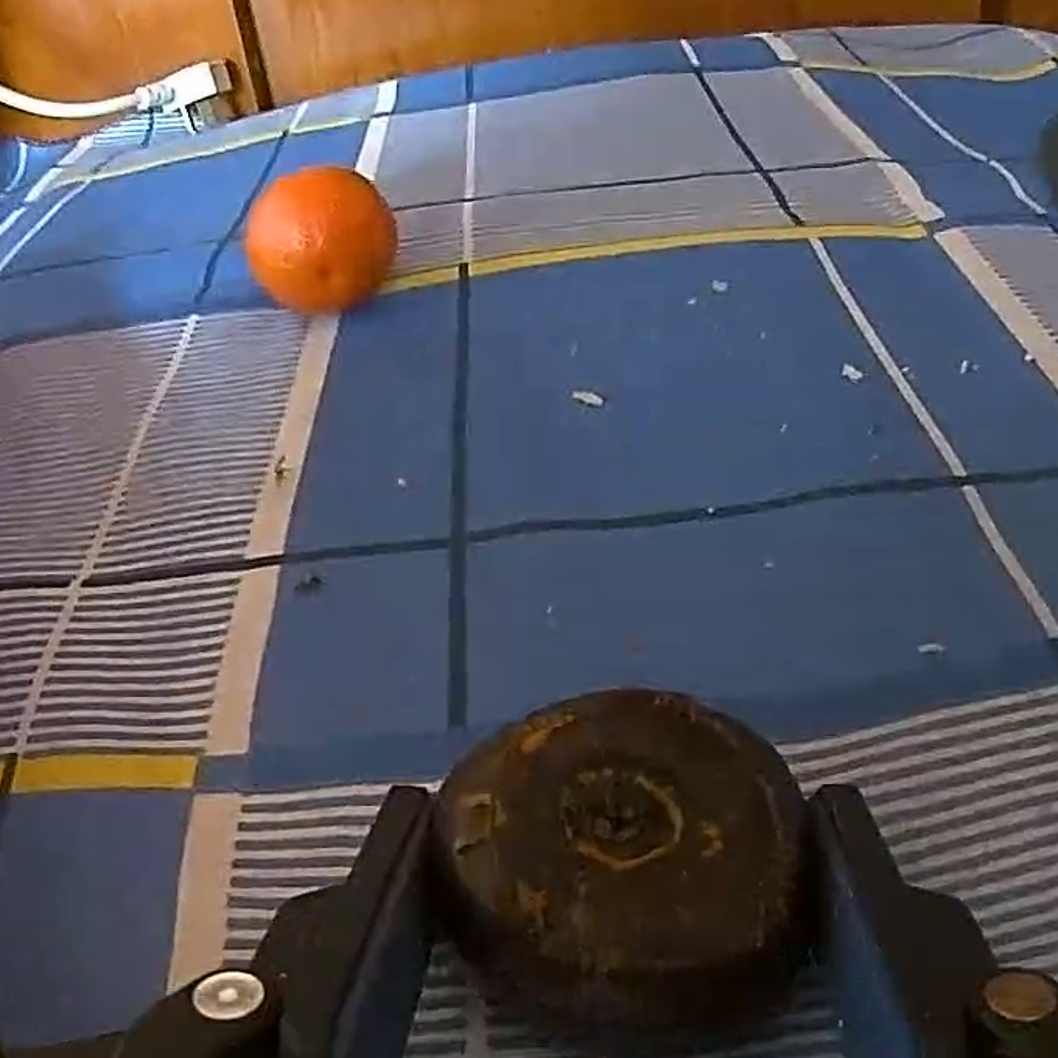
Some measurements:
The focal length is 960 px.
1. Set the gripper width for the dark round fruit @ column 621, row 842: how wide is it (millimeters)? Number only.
41
